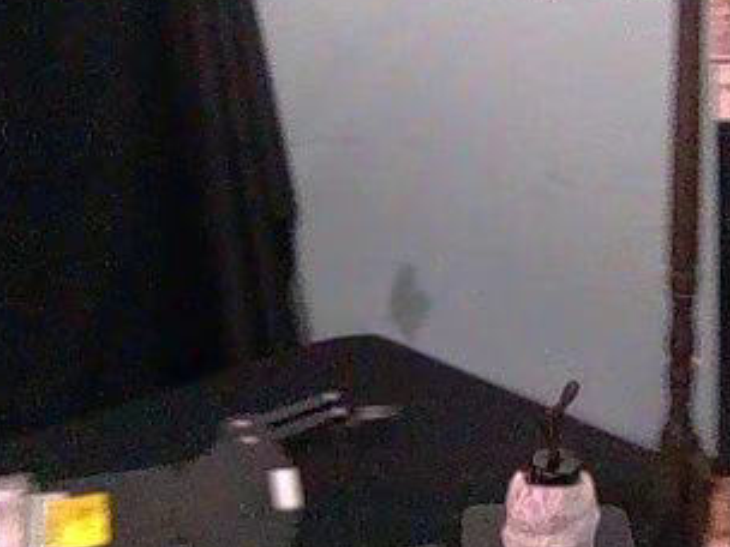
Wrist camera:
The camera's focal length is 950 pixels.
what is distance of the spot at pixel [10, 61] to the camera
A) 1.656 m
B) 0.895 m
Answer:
B) 0.895 m
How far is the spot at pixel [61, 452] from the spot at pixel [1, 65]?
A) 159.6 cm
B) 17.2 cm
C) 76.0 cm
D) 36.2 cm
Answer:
D) 36.2 cm
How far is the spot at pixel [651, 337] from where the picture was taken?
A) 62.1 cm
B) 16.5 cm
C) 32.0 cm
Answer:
A) 62.1 cm
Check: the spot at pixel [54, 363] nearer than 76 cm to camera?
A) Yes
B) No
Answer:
B) No
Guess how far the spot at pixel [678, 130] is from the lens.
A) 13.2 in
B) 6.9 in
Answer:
A) 13.2 in
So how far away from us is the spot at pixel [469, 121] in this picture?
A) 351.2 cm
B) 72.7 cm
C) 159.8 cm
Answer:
B) 72.7 cm
